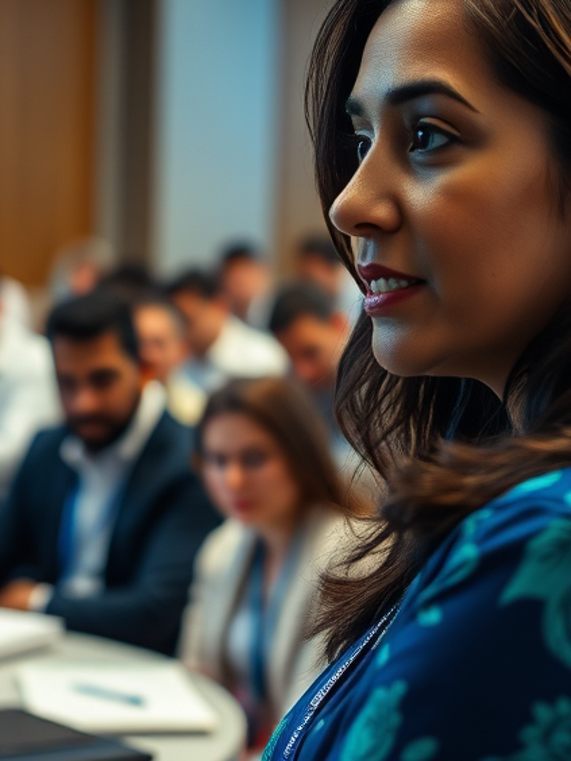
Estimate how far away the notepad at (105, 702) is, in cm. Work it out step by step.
Edge pixels: (22, 699), (204, 699)
True span ≈ 28.9 cm
Span in pixels = 204 - 22 = 182 px
Focal length ≈ 1480 px
Depth = focal length × true span / span in pixels = 1480 × 28.9 / 182 = 235.0 cm
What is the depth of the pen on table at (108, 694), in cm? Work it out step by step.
Edge pixels: (72, 685), (145, 702)
True span ≈ 12.0 cm
Span in pixels = √((145 - 72)² + (702 - 685)²) = 75 px
Depth = focal length × true span / span in pixels = 1480 × 12.0 / 75 = 236.8 cm
